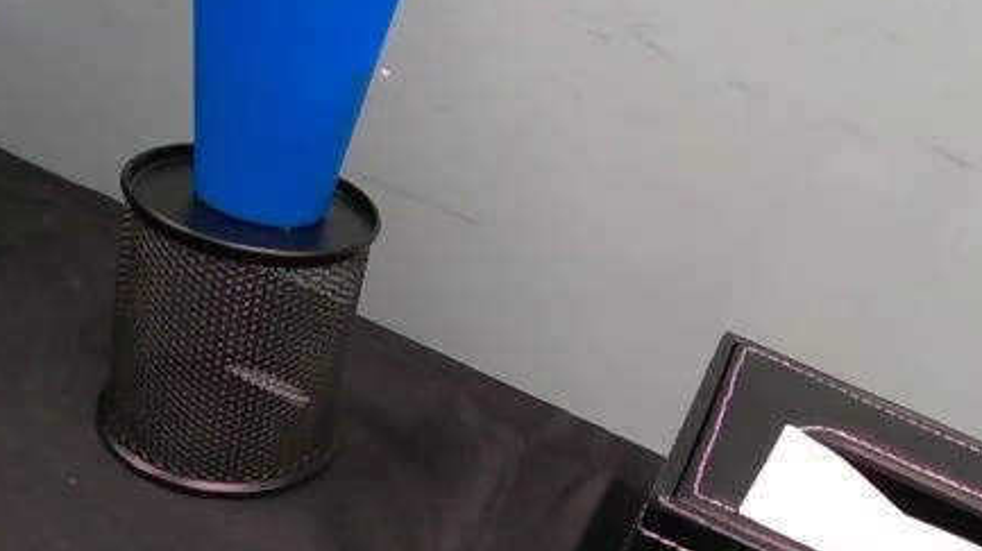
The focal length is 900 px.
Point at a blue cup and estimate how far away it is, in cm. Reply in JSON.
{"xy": [293, 12], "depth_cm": 24.9}
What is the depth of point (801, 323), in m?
0.69
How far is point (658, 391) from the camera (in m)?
0.75
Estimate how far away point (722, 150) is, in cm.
65.9
